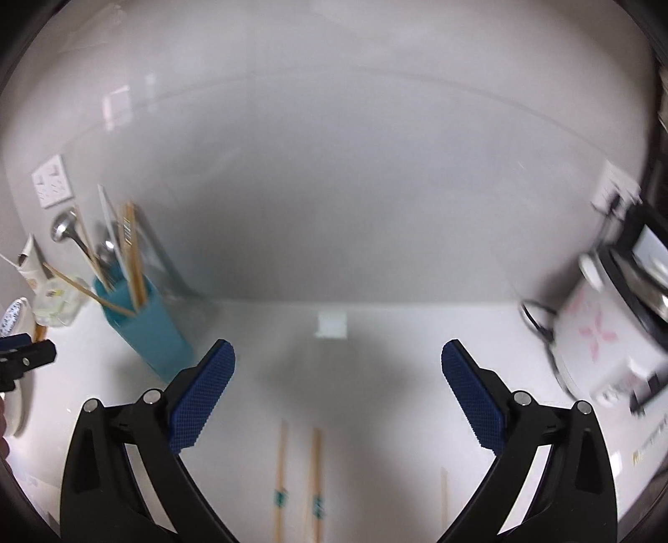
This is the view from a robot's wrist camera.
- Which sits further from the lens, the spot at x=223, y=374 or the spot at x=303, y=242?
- The spot at x=303, y=242.
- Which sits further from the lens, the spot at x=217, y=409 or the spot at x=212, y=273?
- The spot at x=212, y=273.
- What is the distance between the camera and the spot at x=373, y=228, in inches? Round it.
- About 13 inches.
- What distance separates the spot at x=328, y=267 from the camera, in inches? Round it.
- About 14 inches.
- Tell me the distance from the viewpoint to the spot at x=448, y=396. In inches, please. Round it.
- About 12 inches.
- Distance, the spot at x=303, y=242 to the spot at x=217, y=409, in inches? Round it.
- About 10 inches.
